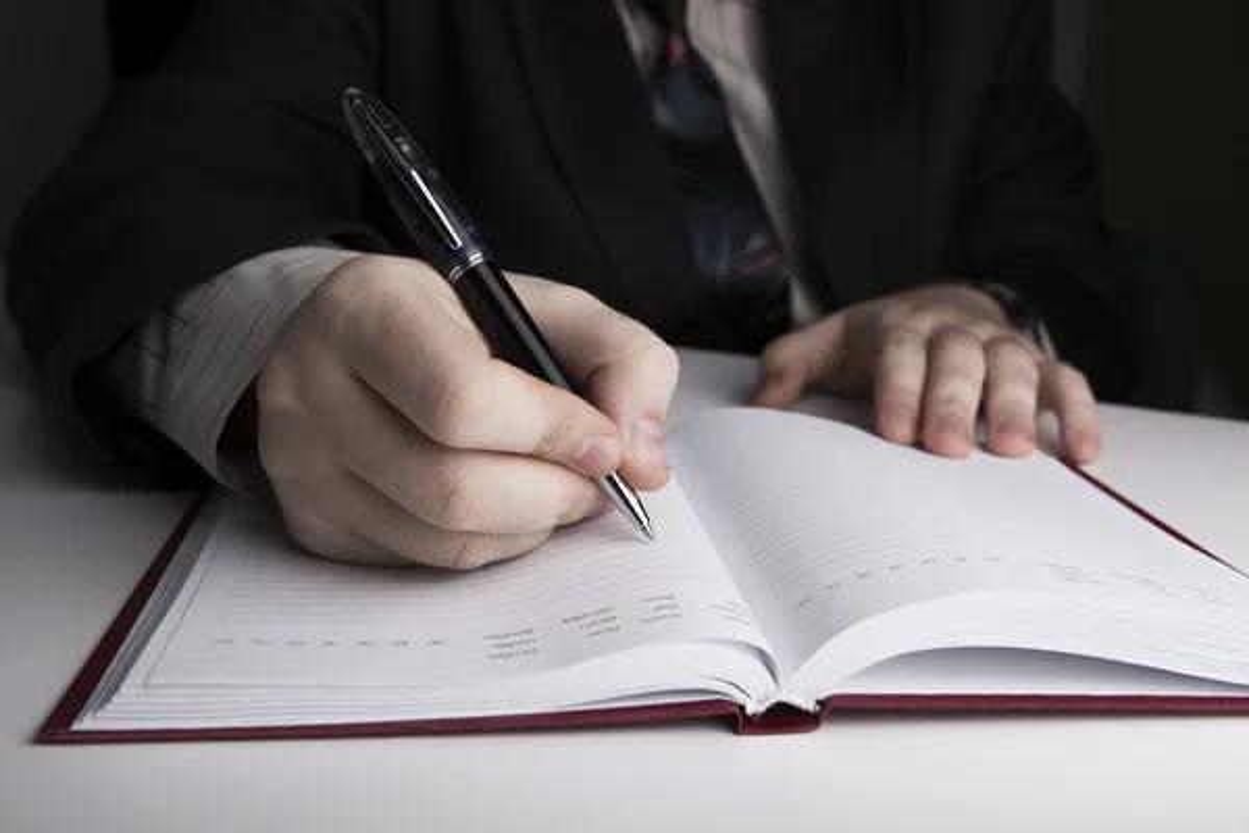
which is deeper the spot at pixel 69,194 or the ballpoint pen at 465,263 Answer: the spot at pixel 69,194
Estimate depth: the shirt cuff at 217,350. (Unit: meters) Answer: 0.525 metres
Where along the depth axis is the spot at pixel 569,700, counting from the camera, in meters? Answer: 0.427 metres
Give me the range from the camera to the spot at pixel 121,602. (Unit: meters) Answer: 0.486 metres
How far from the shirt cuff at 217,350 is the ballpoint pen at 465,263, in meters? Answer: 0.084 metres
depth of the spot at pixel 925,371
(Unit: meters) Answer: 0.612 metres
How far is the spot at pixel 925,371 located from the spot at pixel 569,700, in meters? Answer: 0.223 metres
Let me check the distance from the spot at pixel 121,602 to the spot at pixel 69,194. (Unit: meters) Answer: 0.158 metres
